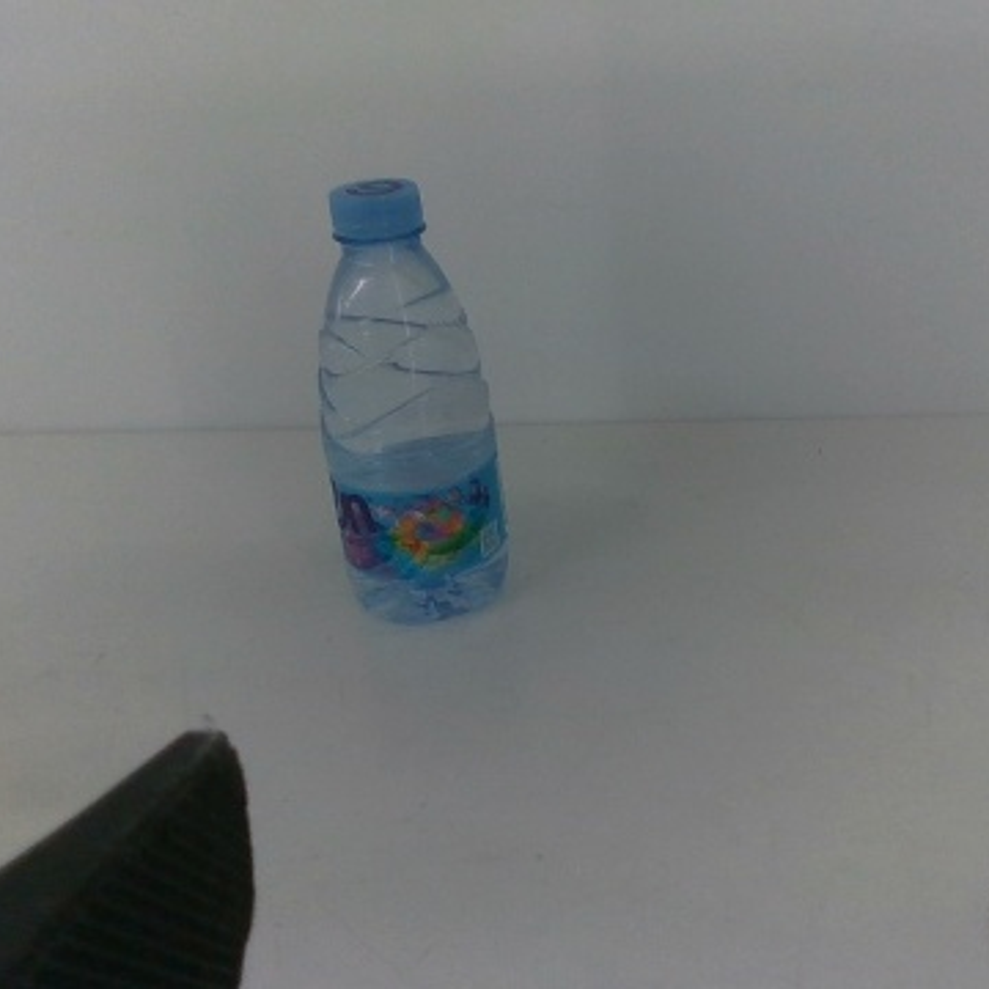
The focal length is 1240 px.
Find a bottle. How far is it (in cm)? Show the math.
Location: (410, 449)
Endpoints: (366, 183), (439, 619)
Size in pixels = √((439 − 366)² + (619 − 183)²) = 442 px
Physical size ≈ 16.5 cm
Depth = focal length × physical size / size in pixels = 1240 × 16.5 / 442 = 46.3 cm
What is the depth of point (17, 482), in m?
0.637
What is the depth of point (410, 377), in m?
0.444
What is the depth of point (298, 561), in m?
0.543
